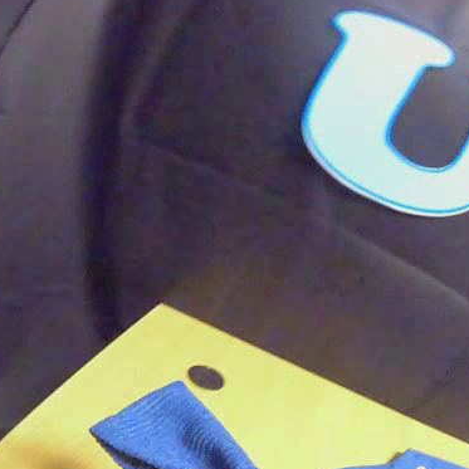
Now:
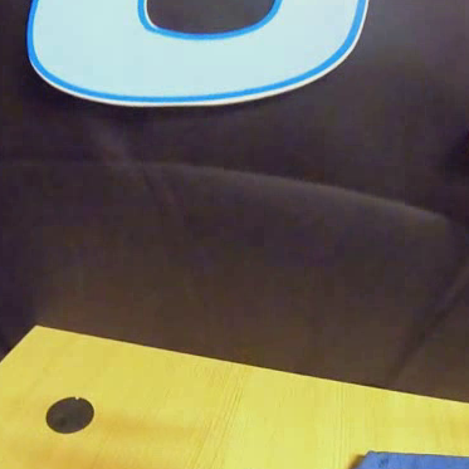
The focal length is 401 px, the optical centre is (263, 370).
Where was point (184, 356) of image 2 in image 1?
[277, 360]
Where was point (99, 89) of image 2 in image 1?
[341, 171]
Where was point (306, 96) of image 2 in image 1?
[445, 219]
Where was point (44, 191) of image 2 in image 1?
[252, 214]
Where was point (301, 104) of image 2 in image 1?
[440, 230]
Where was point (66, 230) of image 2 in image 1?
[250, 246]
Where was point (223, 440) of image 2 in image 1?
[306, 421]
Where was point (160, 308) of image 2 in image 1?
[285, 321]
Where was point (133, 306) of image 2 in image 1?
[266, 314]
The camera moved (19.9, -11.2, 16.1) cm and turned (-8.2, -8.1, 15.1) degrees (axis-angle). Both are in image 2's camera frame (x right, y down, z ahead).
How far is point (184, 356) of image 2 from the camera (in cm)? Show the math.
Same point in image 1: (277, 360)
Lens distortion: small
With the camera's turn undone = (277, 360) rotated by (8.2, 8.1, -15.1) degrees = (324, 291)
Parallax in x = 324 - 184 = 140 px
Pixels from centre = 324 - 263 = 61 px
Depth = (focal length × move right - pixels from centre × move ahead) / parallax = (401 × 19.9 - 61 × 16.1) / 140 = (7979.9 - 982.1) / 140 = 6997.8 / 140 = 50.0 cm
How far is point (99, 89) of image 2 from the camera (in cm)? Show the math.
Same point in image 1: (341, 171)
Lens distortion: too large to triangulate
Estimated depth ≈ 23.2 cm
